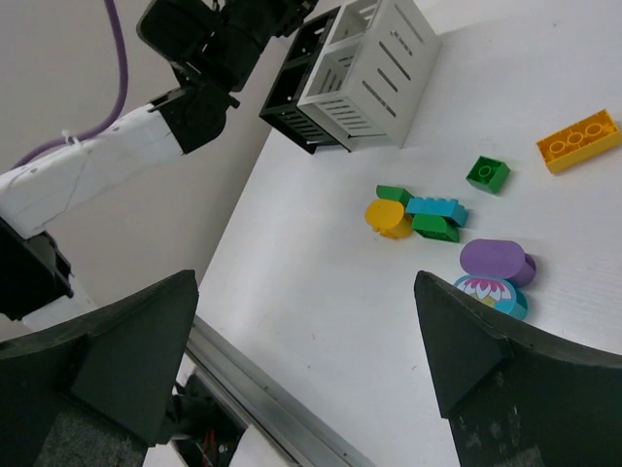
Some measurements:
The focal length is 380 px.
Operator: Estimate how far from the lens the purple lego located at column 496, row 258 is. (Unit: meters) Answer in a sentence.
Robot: From the viewpoint of this photo, the purple lego located at column 496, row 258 is 0.363 m away.
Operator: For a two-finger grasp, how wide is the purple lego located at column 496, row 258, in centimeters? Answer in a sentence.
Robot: Width-wise, the purple lego located at column 496, row 258 comes in at 3.6 cm.
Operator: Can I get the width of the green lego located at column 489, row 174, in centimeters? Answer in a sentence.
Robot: The green lego located at column 489, row 174 has a width of 3.7 cm.
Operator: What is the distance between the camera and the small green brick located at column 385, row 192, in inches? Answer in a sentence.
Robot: The camera is separated from the small green brick located at column 385, row 192 by 19.8 in.
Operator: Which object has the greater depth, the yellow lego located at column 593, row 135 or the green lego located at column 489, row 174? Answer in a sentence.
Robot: Seen from the camera, of the yellow lego located at column 593, row 135 and the green lego located at column 489, row 174 the further one is the green lego.
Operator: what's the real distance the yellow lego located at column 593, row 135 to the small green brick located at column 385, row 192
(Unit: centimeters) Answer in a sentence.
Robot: From the yellow lego located at column 593, row 135 to the small green brick located at column 385, row 192 it is 23.0 cm.
